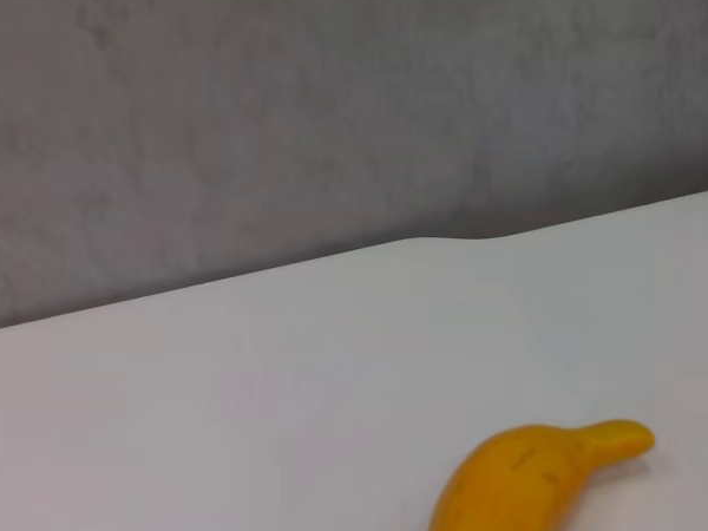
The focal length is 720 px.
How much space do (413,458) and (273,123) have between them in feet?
0.68

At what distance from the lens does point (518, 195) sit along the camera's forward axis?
1.443 feet

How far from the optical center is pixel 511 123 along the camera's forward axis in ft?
1.38

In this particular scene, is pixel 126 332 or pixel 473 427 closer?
pixel 473 427

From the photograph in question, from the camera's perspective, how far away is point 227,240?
0.41 metres

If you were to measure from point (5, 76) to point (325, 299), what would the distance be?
0.19 m

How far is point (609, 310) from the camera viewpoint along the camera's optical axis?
32.4 cm

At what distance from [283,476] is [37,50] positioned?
24.1 cm

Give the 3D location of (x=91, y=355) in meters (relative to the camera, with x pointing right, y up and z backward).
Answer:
(-0.130, -0.045, -0.356)

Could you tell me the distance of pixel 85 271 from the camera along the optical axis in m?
0.41

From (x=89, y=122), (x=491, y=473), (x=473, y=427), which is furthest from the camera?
(x=89, y=122)

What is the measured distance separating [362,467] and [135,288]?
213mm

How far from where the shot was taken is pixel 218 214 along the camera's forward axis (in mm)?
407

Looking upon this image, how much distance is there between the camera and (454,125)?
41.3cm

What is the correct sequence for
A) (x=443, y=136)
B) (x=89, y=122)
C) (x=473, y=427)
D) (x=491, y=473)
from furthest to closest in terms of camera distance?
1. (x=443, y=136)
2. (x=89, y=122)
3. (x=473, y=427)
4. (x=491, y=473)

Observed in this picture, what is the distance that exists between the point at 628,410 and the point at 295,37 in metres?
0.24

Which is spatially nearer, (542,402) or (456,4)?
(542,402)

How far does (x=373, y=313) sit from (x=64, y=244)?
0.585 feet

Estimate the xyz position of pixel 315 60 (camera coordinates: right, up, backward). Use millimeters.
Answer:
(-20, 108, -382)

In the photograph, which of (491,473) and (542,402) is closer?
(491,473)

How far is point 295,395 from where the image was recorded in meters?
0.30

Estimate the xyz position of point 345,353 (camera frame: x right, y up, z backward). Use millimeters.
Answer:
(-4, -40, -325)

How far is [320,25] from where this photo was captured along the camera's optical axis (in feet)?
1.23
